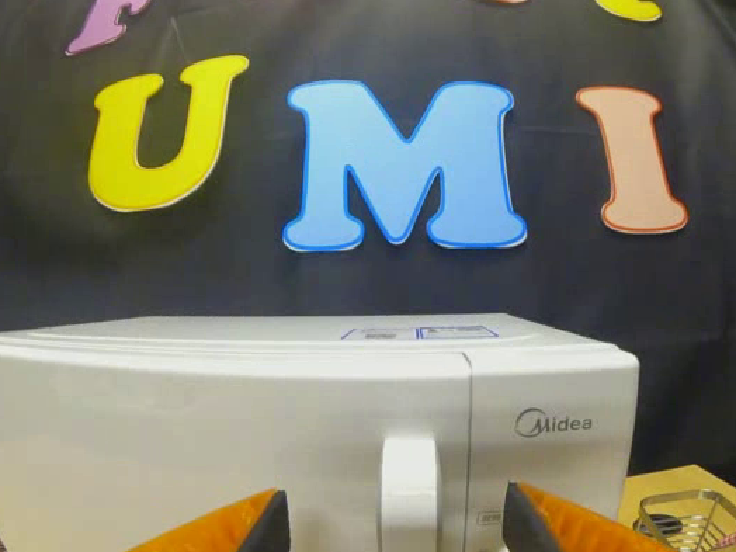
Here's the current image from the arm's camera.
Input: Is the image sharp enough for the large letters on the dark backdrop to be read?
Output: Yes, the large letters are clear enough to be read easily.
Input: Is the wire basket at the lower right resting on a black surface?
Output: No, the surface is yellowish-brown.
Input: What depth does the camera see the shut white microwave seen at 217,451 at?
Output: about 16.8 centimetres
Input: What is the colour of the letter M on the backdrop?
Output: Light blue with a darker blue outline.
